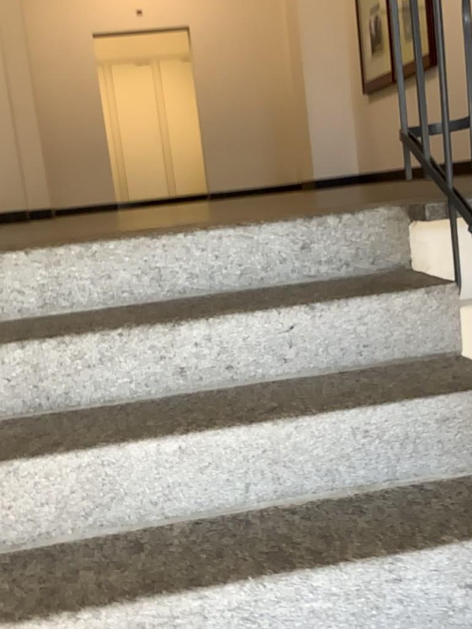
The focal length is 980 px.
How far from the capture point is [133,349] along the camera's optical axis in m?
1.99

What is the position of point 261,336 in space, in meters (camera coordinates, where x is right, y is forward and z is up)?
(0.05, 2.03, -0.04)

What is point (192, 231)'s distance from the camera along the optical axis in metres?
2.38

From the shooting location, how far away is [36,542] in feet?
5.55

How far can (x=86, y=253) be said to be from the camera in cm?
230

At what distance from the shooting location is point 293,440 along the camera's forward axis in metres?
1.75

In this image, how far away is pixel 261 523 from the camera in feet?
5.40

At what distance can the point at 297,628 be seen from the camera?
4.82 feet

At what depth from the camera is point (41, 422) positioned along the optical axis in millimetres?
1884

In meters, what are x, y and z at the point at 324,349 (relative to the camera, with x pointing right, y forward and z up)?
(0.19, 2.03, -0.07)

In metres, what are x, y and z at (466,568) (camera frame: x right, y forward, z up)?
(0.36, 1.50, -0.40)

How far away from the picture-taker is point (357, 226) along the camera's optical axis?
92.8 inches
